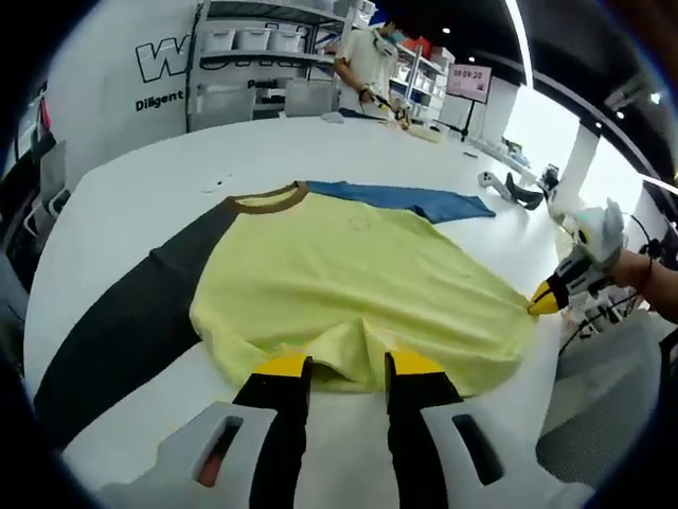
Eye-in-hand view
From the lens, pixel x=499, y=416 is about 0.129 metres away.
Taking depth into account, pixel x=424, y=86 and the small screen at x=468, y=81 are 2.194 metres apart.
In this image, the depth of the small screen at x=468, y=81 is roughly 1.319 metres.
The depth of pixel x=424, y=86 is 2.970 metres.
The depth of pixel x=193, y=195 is 0.301 metres.
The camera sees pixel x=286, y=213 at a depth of 0.295 metres.
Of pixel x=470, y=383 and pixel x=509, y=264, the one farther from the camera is pixel x=509, y=264.
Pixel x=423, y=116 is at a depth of 3.558 metres.
